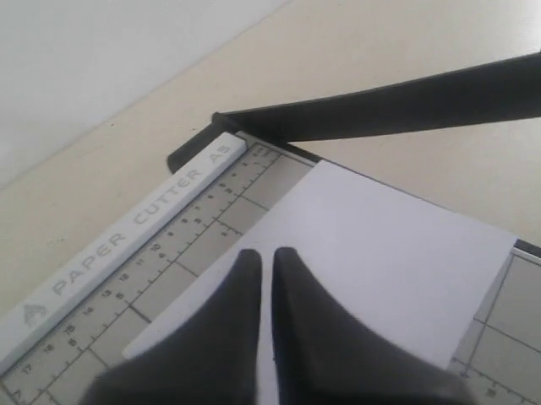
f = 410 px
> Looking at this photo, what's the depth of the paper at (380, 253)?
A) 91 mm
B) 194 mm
B)
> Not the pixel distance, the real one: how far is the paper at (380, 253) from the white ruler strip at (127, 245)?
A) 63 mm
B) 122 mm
B)
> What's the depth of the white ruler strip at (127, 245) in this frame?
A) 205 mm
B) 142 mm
A)
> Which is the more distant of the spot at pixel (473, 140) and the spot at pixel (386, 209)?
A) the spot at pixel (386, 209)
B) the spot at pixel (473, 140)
B)
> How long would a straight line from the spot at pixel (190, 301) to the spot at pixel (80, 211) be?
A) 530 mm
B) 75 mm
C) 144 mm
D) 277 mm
C)
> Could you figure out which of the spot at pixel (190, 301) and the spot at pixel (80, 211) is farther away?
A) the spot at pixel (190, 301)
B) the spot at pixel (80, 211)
B)
